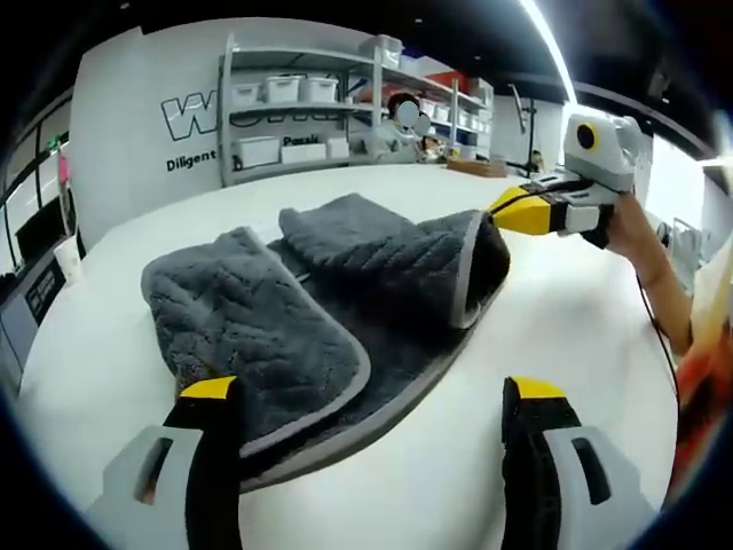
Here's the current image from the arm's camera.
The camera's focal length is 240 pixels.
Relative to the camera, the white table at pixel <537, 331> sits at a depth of 0.166 m.
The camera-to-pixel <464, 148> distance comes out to 3.953 m.
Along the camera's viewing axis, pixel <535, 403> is 0.067 m out.
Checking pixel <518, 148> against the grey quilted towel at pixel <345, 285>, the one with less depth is the grey quilted towel at pixel <345, 285>.
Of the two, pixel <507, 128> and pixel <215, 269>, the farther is pixel <507, 128>.
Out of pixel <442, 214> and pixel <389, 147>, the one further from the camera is pixel <389, 147>.
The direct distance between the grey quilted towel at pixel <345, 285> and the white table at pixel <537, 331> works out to 0.166 m.
